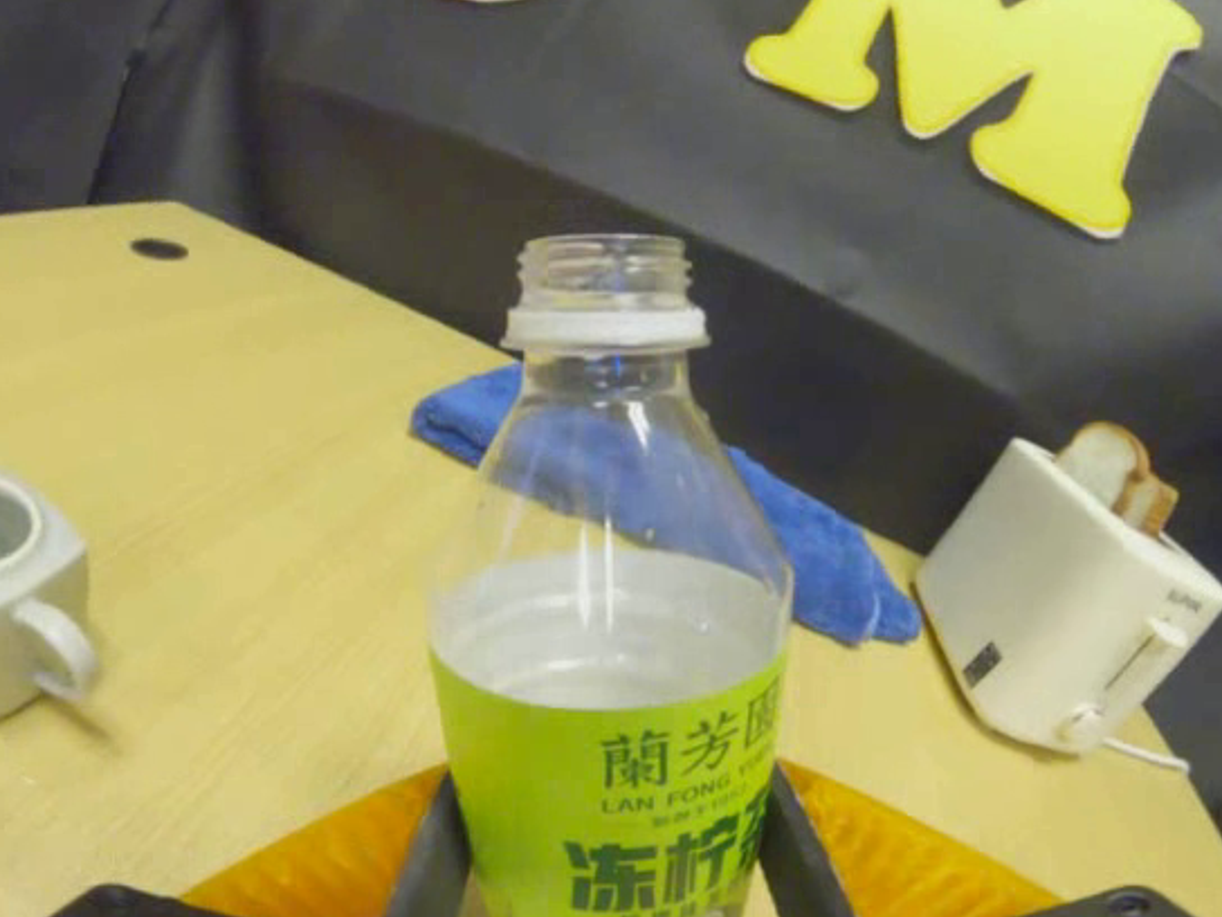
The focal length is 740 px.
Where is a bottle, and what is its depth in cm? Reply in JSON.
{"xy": [614, 569], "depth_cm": 10.8}
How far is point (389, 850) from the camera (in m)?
0.11
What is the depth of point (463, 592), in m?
0.11
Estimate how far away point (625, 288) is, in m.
0.11
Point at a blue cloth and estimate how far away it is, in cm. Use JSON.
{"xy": [854, 603], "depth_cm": 44.2}
